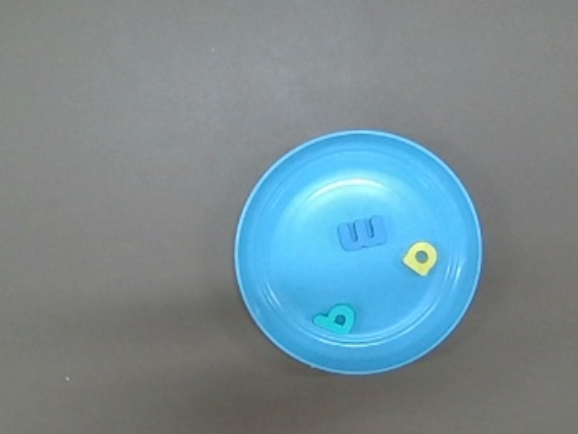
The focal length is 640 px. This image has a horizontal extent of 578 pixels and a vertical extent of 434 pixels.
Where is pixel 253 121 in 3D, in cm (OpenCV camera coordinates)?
(-2.9, -7.7, 52.8)

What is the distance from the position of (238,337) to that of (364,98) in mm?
224

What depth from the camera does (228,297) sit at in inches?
21.10

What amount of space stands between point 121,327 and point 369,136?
259 mm

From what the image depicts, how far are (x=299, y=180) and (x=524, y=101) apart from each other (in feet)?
0.642

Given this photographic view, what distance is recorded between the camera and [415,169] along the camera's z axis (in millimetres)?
518

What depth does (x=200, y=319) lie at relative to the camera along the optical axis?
1.760ft

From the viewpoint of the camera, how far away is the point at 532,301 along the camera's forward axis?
542 mm

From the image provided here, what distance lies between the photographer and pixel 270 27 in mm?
524

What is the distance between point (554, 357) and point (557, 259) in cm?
8.5

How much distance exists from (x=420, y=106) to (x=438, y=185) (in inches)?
2.65

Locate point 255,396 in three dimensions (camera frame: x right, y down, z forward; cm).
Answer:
(-2.9, 15.5, 54.2)

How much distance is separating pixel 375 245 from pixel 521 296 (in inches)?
5.26

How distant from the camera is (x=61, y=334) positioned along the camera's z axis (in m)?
0.535

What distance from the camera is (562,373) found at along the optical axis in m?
0.546

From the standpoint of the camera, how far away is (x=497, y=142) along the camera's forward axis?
53.4 centimetres

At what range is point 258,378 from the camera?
54.1 cm

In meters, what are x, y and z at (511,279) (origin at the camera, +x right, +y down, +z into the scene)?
(0.188, 0.053, 0.541)
